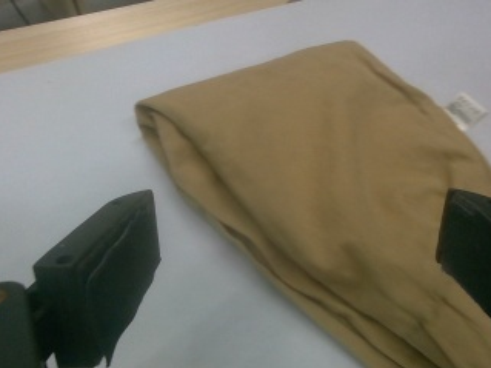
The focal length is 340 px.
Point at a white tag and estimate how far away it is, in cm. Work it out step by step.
Position in the image: (465, 108)
Opposite edges: (455, 97), (475, 122)
Size in the image = sqrt((475 - 455)^2 + (122 - 97)^2) = 32 px
Actual size: about 2.2 cm
Distance = focal length * actual size / size in the image = 340 * 2.2 / 32 = 23.4 cm
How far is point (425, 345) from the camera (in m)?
0.14
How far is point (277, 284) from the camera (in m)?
0.16
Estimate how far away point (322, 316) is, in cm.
15.4
